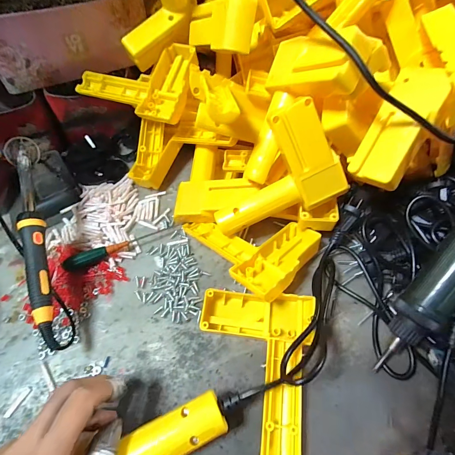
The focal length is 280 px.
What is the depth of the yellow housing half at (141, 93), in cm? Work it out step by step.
Edge pixels: (75, 88), (189, 88)
True size ~ 15.5 cm
Size in pixels = 189 - 75 = 114 px
Distance = focal length * true size / size in pixels = 280 * 15.5 / 114 = 38.1 cm
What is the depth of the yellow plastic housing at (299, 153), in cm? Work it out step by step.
Edge pixels: (214, 215), (339, 157)
True size ~ 14.5 cm
Size in pixels = sqrt((339 - 214)**2 + (215 - 157)**2) = 138 px
Distance = focal length * true size / size in pixels = 280 * 14.5 / 138 = 29.4 cm
